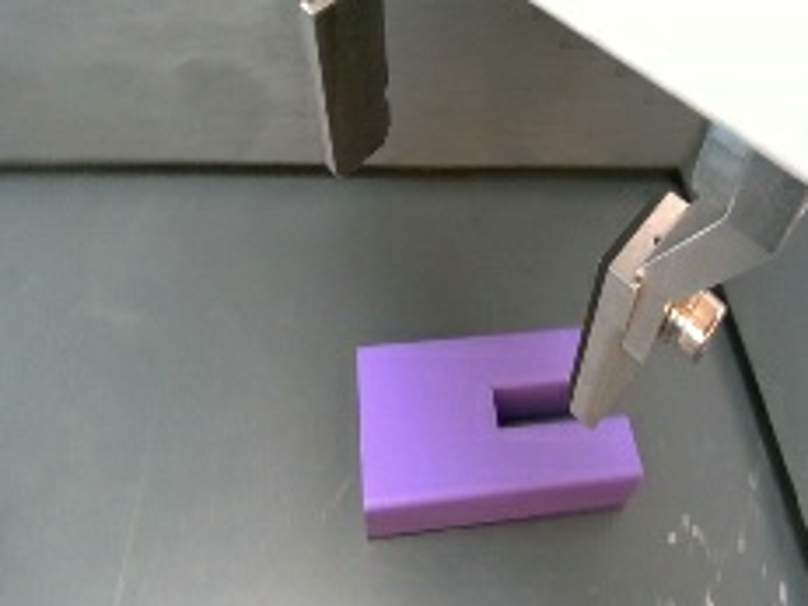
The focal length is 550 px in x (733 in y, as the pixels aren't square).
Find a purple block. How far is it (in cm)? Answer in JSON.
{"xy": [456, 429], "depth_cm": 19.8}
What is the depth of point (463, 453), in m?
0.194
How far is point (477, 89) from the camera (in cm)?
27.4
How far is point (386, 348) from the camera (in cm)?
21.2
